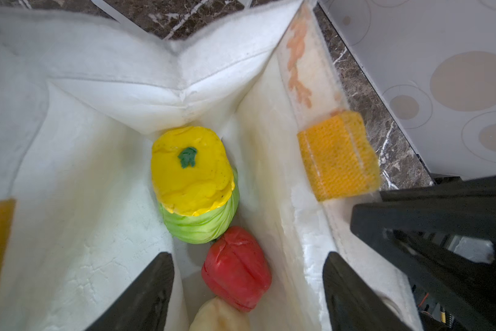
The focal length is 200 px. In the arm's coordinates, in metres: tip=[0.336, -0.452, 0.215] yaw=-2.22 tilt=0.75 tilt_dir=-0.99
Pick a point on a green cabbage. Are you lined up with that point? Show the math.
Green cabbage: at (194, 229)
Spot straight below the gripper: (212, 233)
Error right in the picture ≈ -0.017 m
Error up in the picture ≈ 0.005 m
Picture right, in the arm's axes = (cos(yaw), sin(yaw)) = (cos(-2.22), sin(-2.22)) = (-0.605, -0.797)
Picture up, in the arm's axes = (-sin(yaw), cos(yaw)) = (0.797, -0.605)
Move = error right * picture right + error up * picture up = -0.017 * (-0.605, -0.797) + 0.005 * (0.797, -0.605) = (0.014, 0.011) m
Target = tip + move = (0.336, -0.452) + (0.014, 0.011) = (0.350, -0.441) m
Length of the move = sqrt(0.014^2 + 0.011^2) = 0.018 m
Lined up (within 0.02 m)? 0.018 < 0.02, so yes
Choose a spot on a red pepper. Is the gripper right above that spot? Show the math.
Red pepper: at (236, 276)
Spot straight below the gripper: (212, 233)
Error right in the picture ≈ 0.028 m
Error up in the picture ≈ -0.042 m
Picture right, in the arm's axes = (cos(yaw), sin(yaw)) = (cos(-2.22), sin(-2.22)) = (-0.605, -0.797)
Picture up, in the arm's axes = (-sin(yaw), cos(yaw)) = (0.797, -0.605)
Move = error right * picture right + error up * picture up = 0.028 * (-0.605, -0.797) + (-0.042) * (0.797, -0.605) = (-0.050, 0.003) m
Target = tip + move = (0.336, -0.452) + (-0.050, 0.003) = (0.286, -0.449) m
Length of the move = sqrt((-0.050)^2 + 0.003^2) = 0.050 m
Lined up (within 0.02 m)? 0.050 >= 0.02, so no
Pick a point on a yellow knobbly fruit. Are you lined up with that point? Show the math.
Yellow knobbly fruit: at (194, 185)
Spot straight below the gripper: (212, 233)
Error right in the picture ≈ -0.023 m
Error up in the picture ≈ 0.038 m
Picture right, in the arm's axes = (cos(yaw), sin(yaw)) = (cos(-2.22), sin(-2.22)) = (-0.605, -0.797)
Picture up, in the arm's axes = (-sin(yaw), cos(yaw)) = (0.797, -0.605)
Move = error right * picture right + error up * picture up = -0.023 * (-0.605, -0.797) + 0.038 * (0.797, -0.605) = (0.044, -0.005) m
Target = tip + move = (0.336, -0.452) + (0.044, -0.005) = (0.380, -0.457) m
Length of the move = sqrt(0.044^2 + (-0.005)^2) = 0.044 m
Lined up (within 0.02 m)? 0.044 >= 0.02, so no
